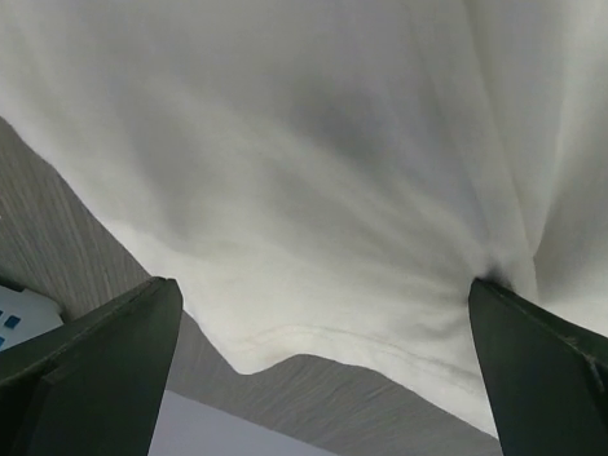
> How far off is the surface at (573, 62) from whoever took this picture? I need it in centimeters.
Looks like 9.1 centimeters.
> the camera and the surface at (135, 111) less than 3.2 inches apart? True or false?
False
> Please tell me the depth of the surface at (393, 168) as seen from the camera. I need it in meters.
Somewhere near 0.121 meters.
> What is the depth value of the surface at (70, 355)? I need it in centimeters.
9.0 centimeters.
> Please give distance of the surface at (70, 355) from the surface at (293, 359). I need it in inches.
My estimate is 7.4 inches.
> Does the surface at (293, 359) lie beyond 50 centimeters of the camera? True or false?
False
